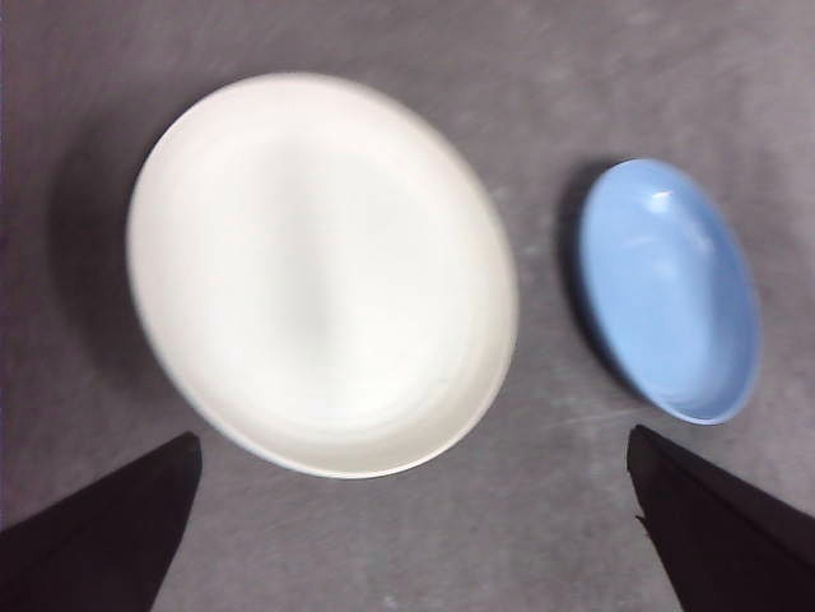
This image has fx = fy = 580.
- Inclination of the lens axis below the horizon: 55 degrees
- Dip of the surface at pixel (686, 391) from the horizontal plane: 22 degrees
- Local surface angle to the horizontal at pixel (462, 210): 22 degrees
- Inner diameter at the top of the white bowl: 7.4in
